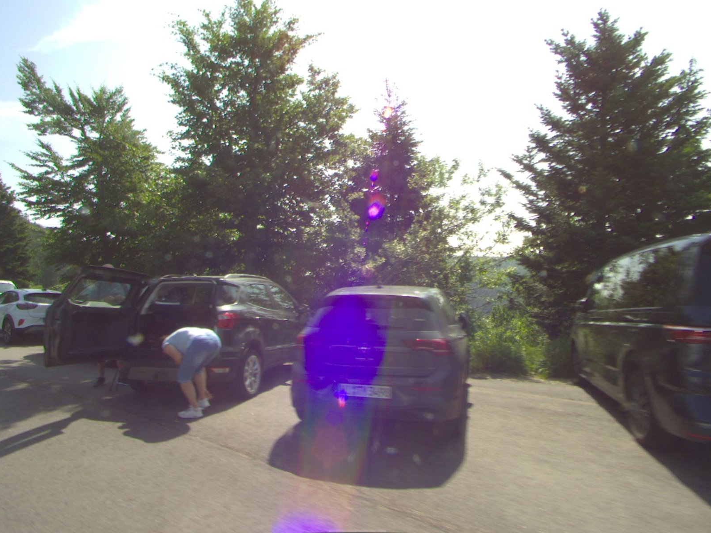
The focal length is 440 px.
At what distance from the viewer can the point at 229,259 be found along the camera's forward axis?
38.0 feet

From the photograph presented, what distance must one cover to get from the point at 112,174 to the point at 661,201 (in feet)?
56.3

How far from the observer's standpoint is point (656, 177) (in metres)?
8.93

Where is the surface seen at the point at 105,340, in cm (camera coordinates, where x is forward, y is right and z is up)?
(522, -300, -86)

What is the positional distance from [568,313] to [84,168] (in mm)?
19407

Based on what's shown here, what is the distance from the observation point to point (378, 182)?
1656 cm

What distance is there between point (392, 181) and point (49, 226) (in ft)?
44.3

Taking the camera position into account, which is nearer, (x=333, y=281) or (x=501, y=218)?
(x=501, y=218)

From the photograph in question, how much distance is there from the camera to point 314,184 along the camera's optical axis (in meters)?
11.9

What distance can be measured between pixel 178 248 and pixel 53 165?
9.31 metres

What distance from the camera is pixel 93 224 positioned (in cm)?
1506

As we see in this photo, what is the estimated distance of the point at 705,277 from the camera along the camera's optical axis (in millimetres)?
3312

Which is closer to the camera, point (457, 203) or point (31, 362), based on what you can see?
point (31, 362)

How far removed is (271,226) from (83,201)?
1041 cm

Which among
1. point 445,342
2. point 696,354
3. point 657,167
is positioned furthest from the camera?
point 657,167

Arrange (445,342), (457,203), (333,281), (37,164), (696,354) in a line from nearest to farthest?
(696,354), (445,342), (457,203), (333,281), (37,164)

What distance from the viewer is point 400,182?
1617 cm

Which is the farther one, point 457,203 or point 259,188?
point 457,203

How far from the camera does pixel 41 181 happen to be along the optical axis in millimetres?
16886

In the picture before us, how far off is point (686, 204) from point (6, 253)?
4581 centimetres

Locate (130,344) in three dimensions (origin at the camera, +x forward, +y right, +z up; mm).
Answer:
(5580, -2881, -966)

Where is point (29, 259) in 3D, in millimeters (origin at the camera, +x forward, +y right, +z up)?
(38778, -29053, 576)

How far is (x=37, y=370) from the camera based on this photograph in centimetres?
764
